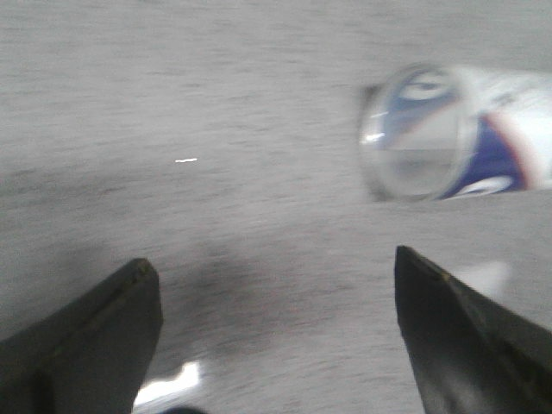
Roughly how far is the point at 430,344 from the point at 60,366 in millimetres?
73

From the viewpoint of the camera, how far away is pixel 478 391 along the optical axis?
0.245 ft

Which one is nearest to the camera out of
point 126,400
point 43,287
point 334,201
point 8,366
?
point 8,366

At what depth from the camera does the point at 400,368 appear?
234mm

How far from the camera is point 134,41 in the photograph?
0.220 meters

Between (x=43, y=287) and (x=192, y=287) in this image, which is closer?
(x=43, y=287)

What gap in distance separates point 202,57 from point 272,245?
109 millimetres

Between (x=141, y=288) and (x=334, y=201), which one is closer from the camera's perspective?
(x=141, y=288)

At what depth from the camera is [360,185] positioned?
0.823ft

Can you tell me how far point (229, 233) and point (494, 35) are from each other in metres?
0.267

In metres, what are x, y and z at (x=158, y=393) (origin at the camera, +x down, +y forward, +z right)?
(0.089, 0.184, -0.051)

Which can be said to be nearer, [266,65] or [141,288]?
[141,288]

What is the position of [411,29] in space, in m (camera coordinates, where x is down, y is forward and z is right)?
(-0.111, 0.298, 0.094)

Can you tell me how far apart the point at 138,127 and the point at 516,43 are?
303mm

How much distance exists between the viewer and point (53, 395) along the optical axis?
6.5 centimetres

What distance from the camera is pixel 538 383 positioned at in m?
0.062

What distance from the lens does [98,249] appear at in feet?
0.619

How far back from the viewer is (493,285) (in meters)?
0.273

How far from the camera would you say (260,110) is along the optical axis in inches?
9.35

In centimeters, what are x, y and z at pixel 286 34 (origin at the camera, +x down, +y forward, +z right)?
(-9.3, 25.7, 0.6)

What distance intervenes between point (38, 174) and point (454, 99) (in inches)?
7.87

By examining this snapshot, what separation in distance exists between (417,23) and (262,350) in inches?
9.51

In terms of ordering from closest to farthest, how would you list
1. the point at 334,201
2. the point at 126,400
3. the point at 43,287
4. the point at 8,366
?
the point at 8,366, the point at 126,400, the point at 43,287, the point at 334,201
